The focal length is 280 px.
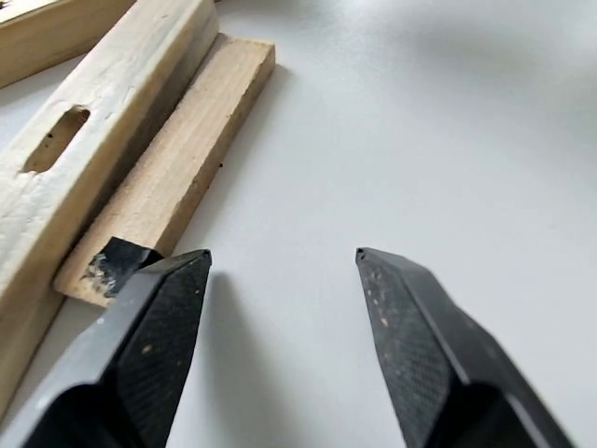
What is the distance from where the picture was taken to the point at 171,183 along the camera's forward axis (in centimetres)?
10.9

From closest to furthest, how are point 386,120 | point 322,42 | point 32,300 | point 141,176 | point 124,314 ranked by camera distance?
point 124,314 → point 32,300 → point 141,176 → point 386,120 → point 322,42

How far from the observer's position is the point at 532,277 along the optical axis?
0.340ft

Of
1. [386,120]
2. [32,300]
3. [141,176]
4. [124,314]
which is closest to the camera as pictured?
[124,314]

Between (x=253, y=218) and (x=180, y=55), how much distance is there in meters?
0.093

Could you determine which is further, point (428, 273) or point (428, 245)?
point (428, 245)

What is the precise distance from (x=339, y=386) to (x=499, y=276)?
0.233ft

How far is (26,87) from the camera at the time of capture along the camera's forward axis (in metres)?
0.156

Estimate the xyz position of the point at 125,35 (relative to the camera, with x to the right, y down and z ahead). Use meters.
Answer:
(-0.081, -0.100, 0.137)

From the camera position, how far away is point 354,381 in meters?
0.088

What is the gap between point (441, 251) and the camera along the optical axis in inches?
4.24

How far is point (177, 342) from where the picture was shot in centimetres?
7.3

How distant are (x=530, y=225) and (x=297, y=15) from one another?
18.0cm

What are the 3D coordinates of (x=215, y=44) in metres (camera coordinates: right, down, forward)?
(-0.044, -0.115, 0.167)

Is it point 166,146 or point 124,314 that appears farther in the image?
point 166,146

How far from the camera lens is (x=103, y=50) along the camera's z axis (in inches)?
5.22

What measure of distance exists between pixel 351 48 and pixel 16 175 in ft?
0.568

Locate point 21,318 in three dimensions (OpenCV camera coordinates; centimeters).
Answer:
(-8.3, 2.4, 8.7)

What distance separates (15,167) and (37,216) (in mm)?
28

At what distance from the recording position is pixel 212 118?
0.125 metres

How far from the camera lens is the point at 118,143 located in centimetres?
11.3

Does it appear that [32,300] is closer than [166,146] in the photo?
Yes

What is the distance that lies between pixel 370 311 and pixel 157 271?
6.5 cm
